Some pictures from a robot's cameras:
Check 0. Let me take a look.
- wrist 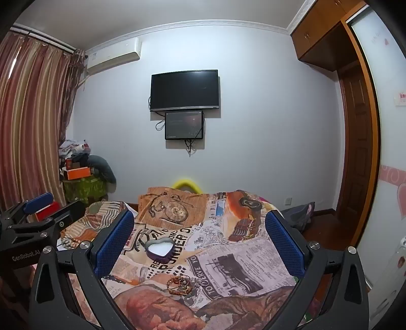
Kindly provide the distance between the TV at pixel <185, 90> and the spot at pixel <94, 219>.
1.46 m

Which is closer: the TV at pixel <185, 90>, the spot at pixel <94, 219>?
the spot at pixel <94, 219>

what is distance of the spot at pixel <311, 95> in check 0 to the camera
1.40 m

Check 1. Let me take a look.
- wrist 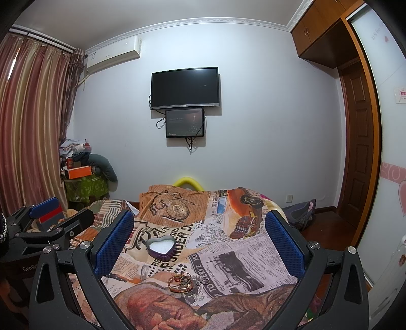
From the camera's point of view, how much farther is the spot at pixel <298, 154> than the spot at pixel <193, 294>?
1.28 m

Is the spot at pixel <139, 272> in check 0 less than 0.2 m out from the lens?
no

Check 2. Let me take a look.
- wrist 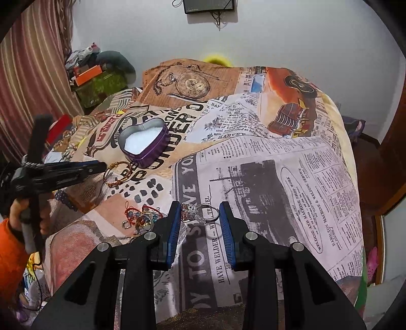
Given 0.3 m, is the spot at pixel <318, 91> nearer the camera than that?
no

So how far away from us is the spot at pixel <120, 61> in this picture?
1.17 m

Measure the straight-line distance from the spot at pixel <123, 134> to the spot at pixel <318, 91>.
0.66 m

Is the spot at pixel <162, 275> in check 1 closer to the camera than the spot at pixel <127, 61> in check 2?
yes

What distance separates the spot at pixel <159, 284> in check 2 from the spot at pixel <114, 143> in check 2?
0.31 m

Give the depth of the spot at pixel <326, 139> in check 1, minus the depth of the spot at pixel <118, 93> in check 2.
0.48 m

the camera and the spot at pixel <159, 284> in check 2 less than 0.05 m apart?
no

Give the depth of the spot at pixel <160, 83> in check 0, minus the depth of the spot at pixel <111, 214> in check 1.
0.44 m

